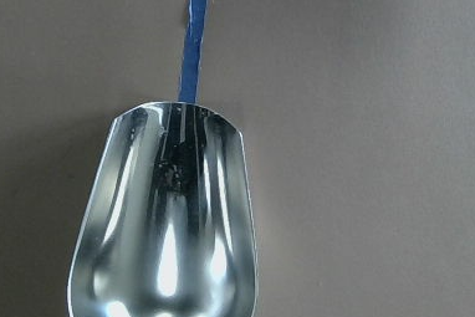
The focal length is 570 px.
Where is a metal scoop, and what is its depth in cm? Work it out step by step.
Pixel: (163, 265)
Opposite edges: (70, 273), (255, 273)
Size in pixels = 255 - 70 = 185 px
Actual size: about 9.8 cm
Depth = focal length * actual size / size in pixels = 570 * 9.8 / 185 = 30.2 cm
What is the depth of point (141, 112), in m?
0.319
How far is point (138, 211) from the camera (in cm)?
31.0
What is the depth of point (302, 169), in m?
0.334
